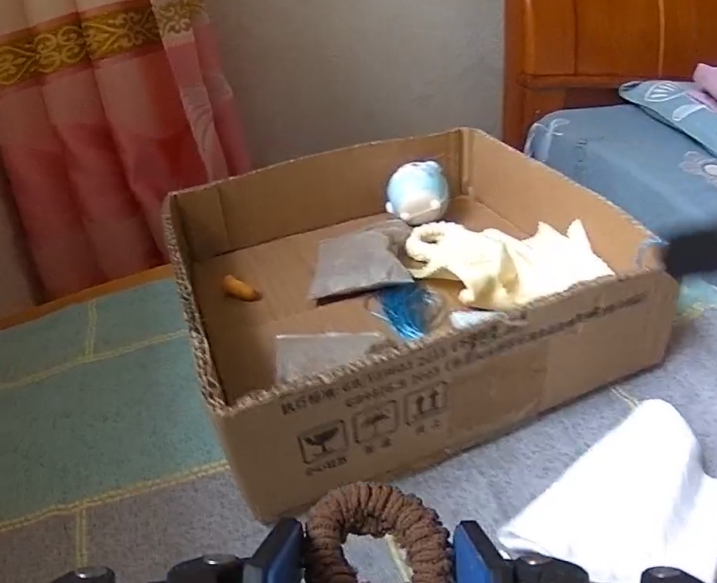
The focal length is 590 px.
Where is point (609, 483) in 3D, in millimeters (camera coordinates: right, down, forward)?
(111, 81, 232)

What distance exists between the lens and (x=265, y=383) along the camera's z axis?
31.5cm

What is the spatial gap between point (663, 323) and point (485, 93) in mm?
1126

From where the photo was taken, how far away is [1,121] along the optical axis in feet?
2.032

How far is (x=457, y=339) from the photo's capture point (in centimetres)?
24.4

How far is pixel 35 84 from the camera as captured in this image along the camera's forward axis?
2.052 ft

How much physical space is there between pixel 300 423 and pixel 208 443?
0.098 metres

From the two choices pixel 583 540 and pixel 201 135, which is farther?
pixel 201 135

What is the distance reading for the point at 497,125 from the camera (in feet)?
4.506

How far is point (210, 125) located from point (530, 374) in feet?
2.194

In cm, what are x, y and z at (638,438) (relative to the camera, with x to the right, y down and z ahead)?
(13.0, 6.4, 24.4)

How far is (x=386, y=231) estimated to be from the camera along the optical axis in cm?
41.3

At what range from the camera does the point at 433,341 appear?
23.9 centimetres

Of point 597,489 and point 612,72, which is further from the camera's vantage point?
point 612,72

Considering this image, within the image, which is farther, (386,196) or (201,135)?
(201,135)

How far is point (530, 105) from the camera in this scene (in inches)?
45.12

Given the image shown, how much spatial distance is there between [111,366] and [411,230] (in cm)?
23.0
